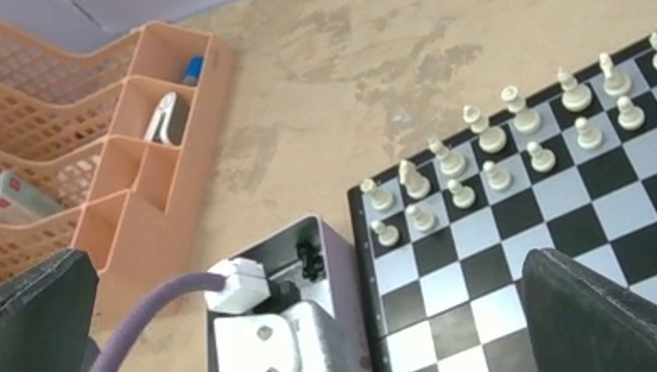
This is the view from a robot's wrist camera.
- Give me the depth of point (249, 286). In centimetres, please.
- 27.6 cm
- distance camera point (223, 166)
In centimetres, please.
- 74.7 cm
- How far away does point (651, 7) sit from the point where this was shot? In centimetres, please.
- 54.3 cm
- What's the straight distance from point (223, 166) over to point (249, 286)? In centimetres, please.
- 48.1 cm
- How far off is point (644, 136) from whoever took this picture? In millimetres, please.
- 471 mm
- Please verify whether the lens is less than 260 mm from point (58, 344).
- yes
